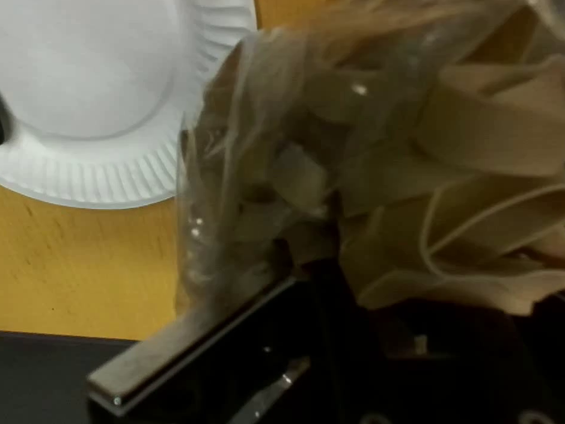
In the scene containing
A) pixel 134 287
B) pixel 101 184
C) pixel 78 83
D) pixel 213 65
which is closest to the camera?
pixel 213 65

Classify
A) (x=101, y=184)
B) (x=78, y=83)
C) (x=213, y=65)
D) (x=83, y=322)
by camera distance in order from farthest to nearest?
(x=83, y=322) > (x=101, y=184) > (x=78, y=83) > (x=213, y=65)

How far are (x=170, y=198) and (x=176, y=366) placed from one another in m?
0.207

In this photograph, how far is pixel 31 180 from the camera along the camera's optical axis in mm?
276

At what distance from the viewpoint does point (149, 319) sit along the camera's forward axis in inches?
15.07

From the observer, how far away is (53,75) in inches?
9.29

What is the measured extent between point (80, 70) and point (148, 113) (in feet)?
0.133

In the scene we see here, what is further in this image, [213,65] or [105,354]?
[105,354]

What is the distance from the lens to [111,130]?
25.5 cm

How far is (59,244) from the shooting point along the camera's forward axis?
1.087 feet

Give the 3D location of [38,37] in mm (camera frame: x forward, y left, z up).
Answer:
(223, 125, 89)

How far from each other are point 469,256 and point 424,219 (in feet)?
0.048

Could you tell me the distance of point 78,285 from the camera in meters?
0.364

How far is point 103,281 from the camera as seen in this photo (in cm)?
35.5

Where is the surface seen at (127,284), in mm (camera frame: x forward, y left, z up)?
(355, 126, -59)

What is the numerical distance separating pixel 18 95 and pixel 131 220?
10.3 cm

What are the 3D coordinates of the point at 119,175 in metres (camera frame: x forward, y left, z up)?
(0.269, 0.101, 0.022)

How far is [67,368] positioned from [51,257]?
0.151 meters

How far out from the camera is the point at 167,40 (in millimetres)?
216

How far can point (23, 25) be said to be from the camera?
0.220 metres

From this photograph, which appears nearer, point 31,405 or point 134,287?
point 134,287

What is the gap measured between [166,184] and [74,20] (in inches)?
3.83
